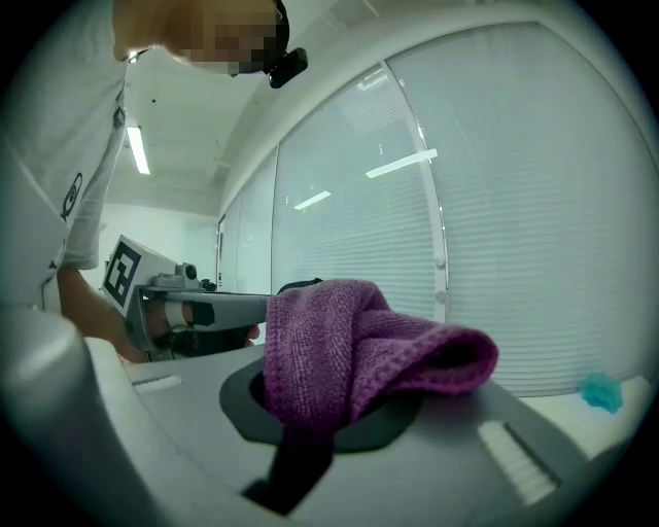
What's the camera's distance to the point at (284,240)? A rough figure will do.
Close to 43 in.
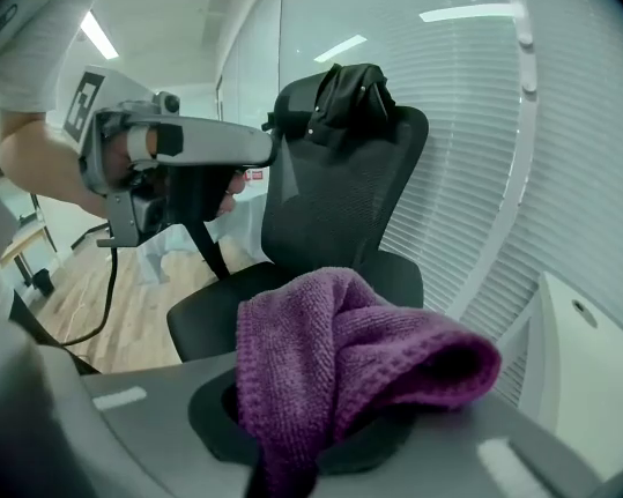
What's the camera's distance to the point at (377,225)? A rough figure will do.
Close to 17 in.
